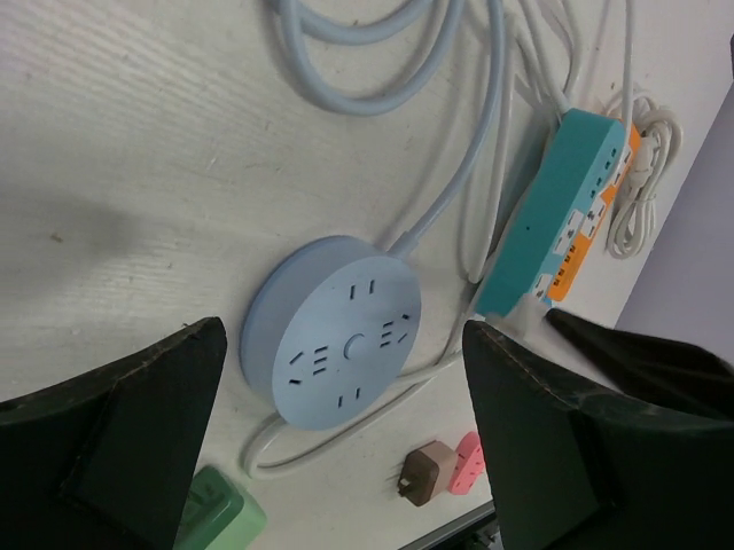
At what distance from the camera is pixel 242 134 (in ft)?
0.586

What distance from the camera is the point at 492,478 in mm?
118

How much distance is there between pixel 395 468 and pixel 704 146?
70.2 cm

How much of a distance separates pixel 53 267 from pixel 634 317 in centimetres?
79.8

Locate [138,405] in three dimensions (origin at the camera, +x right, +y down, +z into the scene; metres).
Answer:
(-0.046, 0.026, 0.093)

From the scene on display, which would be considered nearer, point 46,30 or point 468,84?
point 46,30

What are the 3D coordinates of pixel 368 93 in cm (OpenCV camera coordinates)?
(0.5, -8.8, 21.3)

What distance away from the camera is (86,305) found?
6.42 inches

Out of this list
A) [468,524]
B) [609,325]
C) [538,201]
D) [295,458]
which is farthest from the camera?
[609,325]

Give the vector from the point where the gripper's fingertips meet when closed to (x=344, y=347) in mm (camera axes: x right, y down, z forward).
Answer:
(-2, 18, 77)

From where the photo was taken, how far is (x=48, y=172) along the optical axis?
5.52 inches

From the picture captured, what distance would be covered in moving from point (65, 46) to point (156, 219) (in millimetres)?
60

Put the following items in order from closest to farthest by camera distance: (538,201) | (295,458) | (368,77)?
(368,77)
(295,458)
(538,201)

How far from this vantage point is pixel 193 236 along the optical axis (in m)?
0.181

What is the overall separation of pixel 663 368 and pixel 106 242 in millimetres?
238

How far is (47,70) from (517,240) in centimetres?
27.7

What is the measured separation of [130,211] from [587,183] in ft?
0.915

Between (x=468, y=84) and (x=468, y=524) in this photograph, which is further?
(x=468, y=524)

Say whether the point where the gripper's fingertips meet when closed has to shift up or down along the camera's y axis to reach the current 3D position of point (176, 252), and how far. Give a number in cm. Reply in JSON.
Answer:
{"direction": "up", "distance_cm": 2.7}

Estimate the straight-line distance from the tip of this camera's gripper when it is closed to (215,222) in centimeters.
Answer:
7.6

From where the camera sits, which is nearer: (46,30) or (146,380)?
(146,380)

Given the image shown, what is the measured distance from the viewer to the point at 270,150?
189 millimetres

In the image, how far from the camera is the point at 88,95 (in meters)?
0.140

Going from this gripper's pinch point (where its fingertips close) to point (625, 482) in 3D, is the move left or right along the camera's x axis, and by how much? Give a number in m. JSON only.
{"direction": "right", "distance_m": 0.041}

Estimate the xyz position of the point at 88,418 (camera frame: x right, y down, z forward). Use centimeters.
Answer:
(-4.6, 2.4, 7.6)

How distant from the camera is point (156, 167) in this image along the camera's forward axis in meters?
0.162

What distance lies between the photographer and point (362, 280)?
21.7 cm
